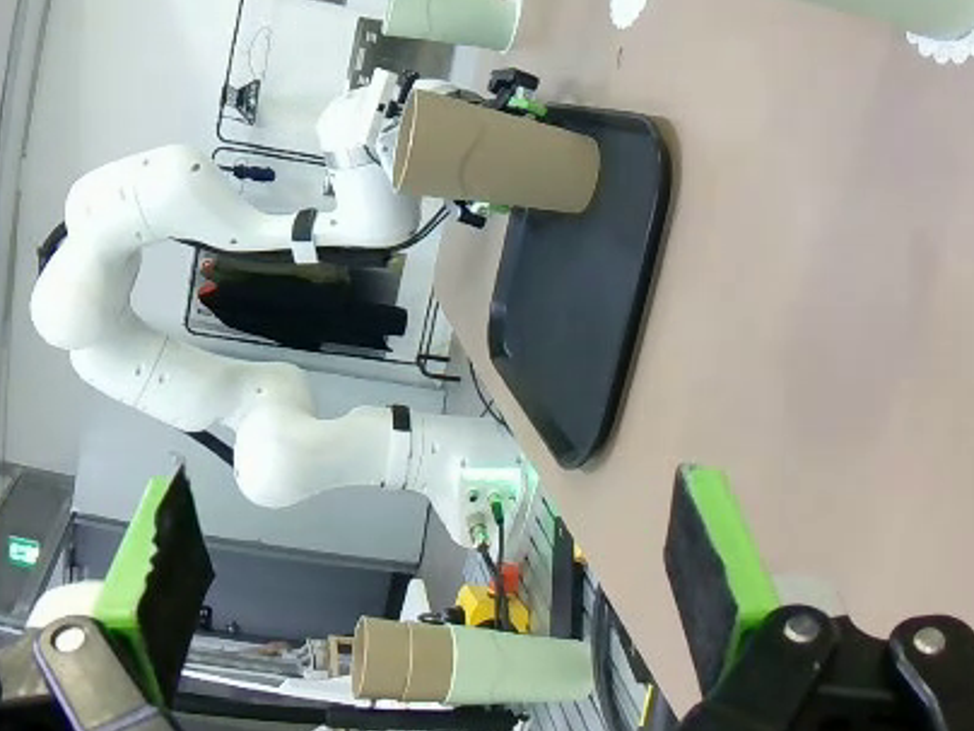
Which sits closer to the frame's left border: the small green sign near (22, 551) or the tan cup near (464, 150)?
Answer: The small green sign
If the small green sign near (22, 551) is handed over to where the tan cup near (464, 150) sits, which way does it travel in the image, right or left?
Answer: Right
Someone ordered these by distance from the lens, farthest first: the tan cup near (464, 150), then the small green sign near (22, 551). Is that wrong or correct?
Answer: Wrong
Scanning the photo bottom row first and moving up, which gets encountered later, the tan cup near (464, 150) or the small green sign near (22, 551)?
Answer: The tan cup
